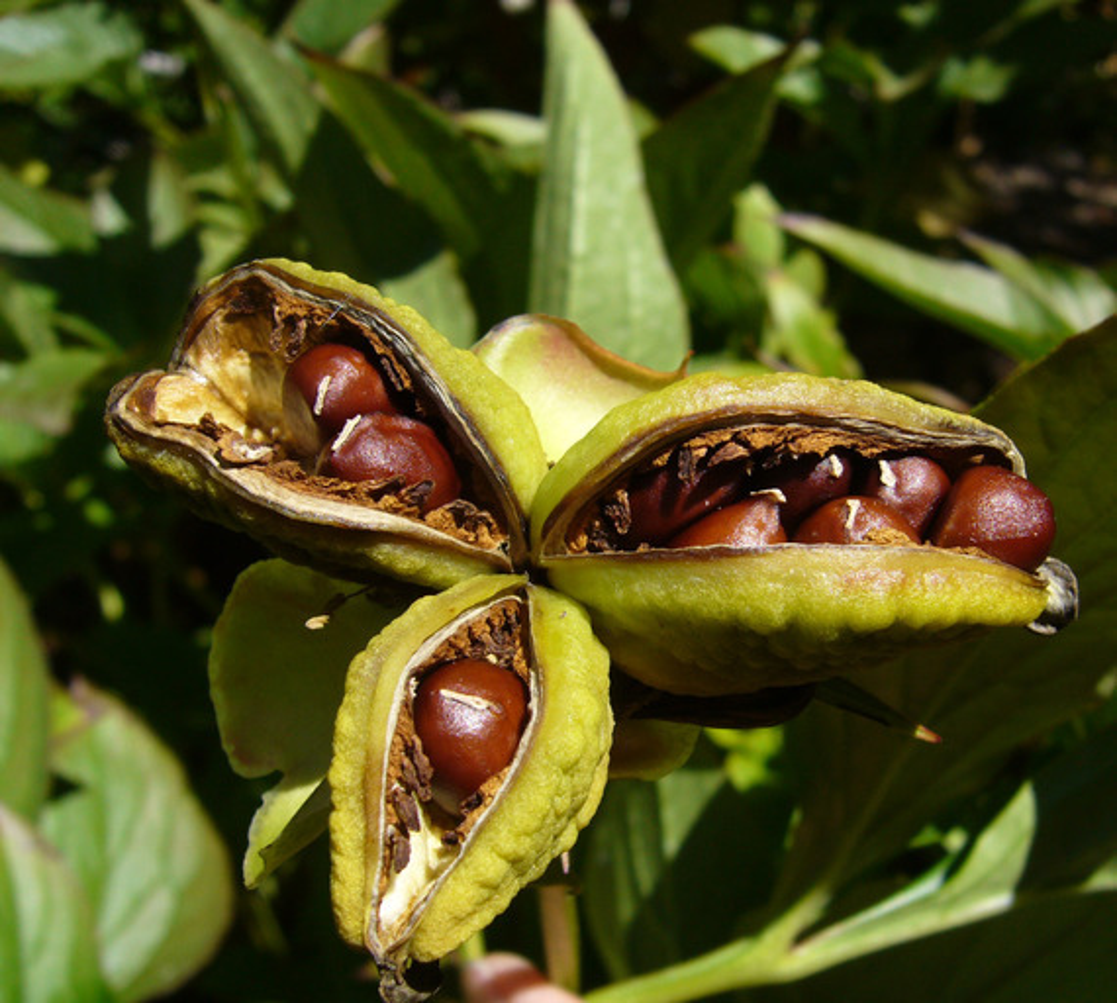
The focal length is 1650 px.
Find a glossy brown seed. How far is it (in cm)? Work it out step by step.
Pixel: (469, 723)
Edge pixels: (449, 810), (483, 661)
Size in pixels = √((483 − 449)² + (810 − 661)²) = 153 px
Actual size ≈ 1.1 cm
Depth = focal length × actual size ÷ size in pixels = 1650 × 1.1 ÷ 153 = 11.9 cm
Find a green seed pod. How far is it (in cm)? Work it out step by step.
Pixel: (771, 582)
Edge pixels: (532, 524), (1068, 571)
Size in pixels = √((1068 − 532)² + (571 − 524)²) = 538 px
Actual size ≈ 3.9 cm
Depth = focal length × actual size ÷ size in pixels = 1650 × 3.9 ÷ 538 = 12.0 cm
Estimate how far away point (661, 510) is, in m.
0.13
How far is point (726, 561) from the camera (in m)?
0.12
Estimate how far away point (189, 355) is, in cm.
13.5
